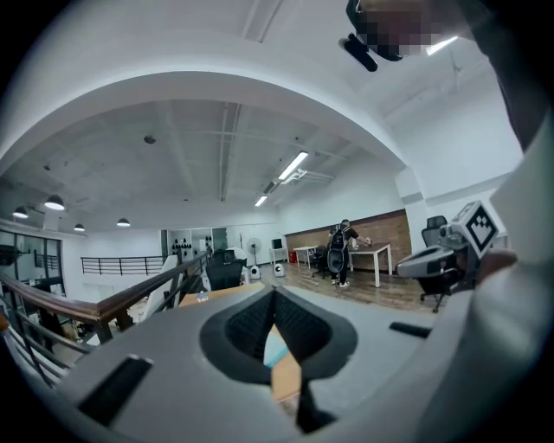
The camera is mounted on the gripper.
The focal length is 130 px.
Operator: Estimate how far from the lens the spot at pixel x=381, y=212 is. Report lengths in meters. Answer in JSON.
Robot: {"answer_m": 2.58}
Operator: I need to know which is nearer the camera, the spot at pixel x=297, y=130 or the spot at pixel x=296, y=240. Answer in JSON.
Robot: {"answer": "spot at pixel x=297, y=130"}
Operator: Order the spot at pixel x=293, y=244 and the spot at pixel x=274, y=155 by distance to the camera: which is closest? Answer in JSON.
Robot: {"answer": "spot at pixel x=274, y=155"}
